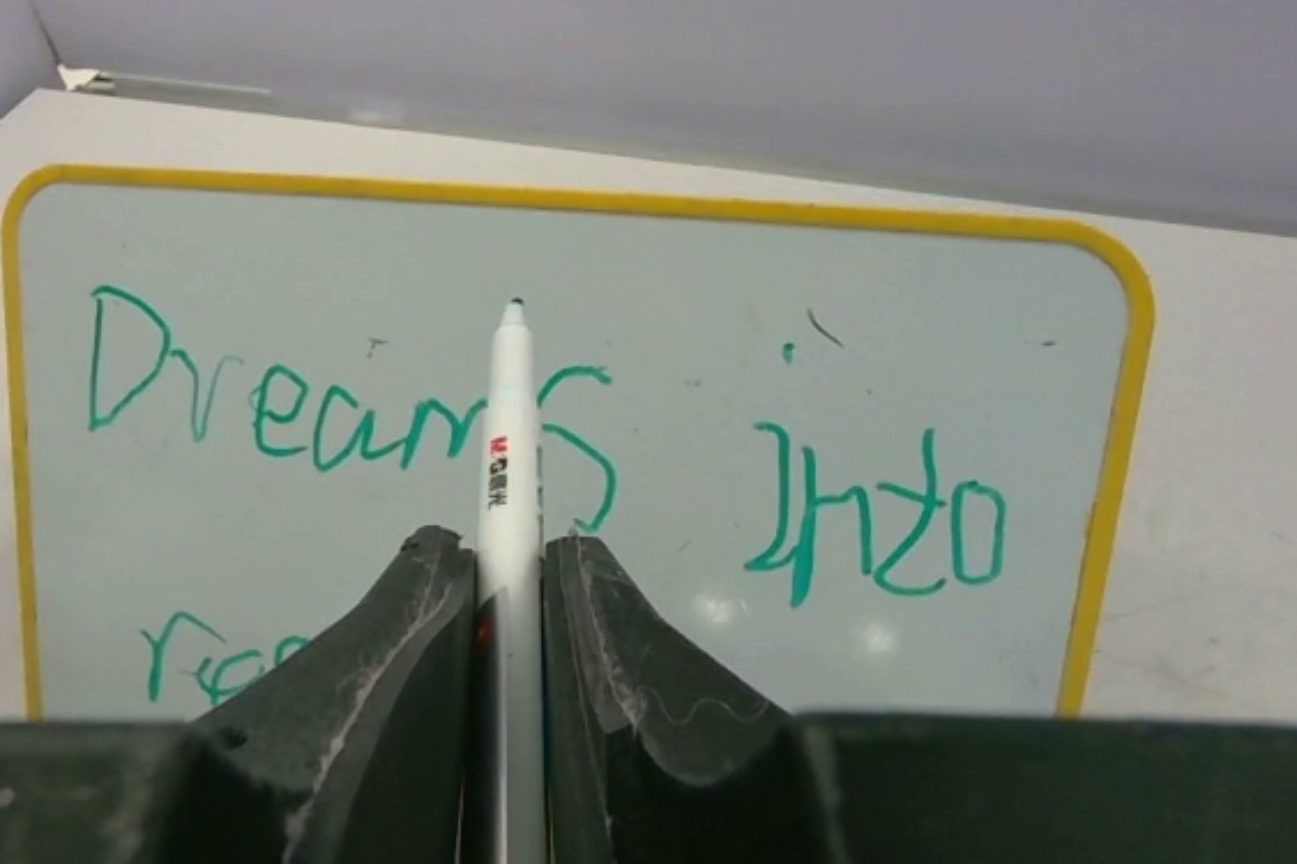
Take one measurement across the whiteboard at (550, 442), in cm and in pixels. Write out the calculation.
Real span: about 34.8 cm
Edges: (14, 442), (1129, 442)
Span in the image = 1129 - 14 = 1115 px
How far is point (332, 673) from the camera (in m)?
0.09
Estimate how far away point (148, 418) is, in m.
0.33
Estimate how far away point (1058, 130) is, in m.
0.64
